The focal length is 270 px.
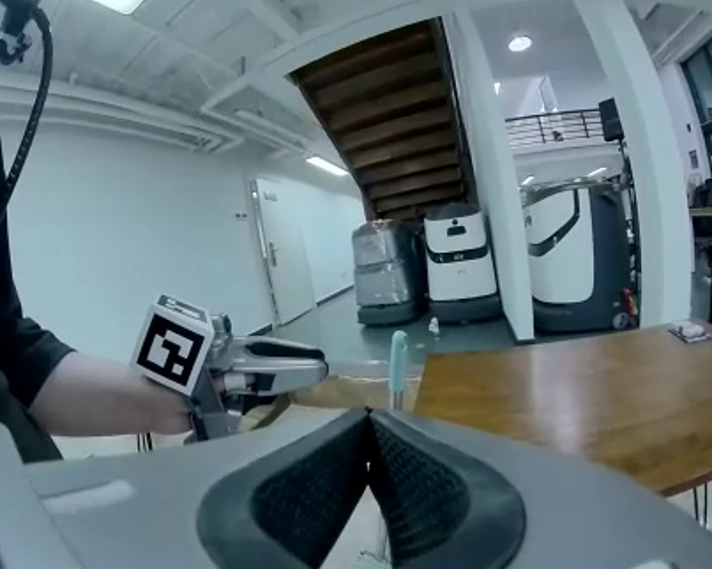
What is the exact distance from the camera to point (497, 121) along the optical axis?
1.32 meters

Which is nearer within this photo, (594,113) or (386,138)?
(386,138)

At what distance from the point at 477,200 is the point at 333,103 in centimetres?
197.4

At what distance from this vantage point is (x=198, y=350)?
0.22 m

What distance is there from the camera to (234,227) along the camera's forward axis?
300.4 cm

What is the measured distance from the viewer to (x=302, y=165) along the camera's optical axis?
173.82 inches

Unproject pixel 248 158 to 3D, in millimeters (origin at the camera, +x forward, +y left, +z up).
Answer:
(3252, 1459, 1678)

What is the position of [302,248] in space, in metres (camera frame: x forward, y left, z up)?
(4.190, 0.847, 0.575)

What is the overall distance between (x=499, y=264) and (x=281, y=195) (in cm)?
313.1

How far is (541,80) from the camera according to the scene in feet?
17.30

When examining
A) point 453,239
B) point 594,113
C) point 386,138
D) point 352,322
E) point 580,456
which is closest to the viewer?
point 580,456

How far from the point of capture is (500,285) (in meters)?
2.15

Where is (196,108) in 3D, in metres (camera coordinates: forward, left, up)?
(2.199, 1.639, 1.764)

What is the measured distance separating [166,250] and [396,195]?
265.8 centimetres

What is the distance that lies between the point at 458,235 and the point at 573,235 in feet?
3.01

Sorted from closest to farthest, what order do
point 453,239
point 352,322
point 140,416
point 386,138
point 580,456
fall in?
point 140,416 < point 580,456 < point 453,239 < point 386,138 < point 352,322

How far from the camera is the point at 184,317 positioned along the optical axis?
219 mm

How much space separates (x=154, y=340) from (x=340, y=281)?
16.416 ft

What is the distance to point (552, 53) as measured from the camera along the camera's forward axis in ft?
13.53

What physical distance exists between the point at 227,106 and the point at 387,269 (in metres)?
2.24

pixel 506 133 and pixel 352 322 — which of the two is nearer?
pixel 506 133

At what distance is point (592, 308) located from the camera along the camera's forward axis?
1422mm

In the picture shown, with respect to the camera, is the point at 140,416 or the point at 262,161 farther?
the point at 262,161
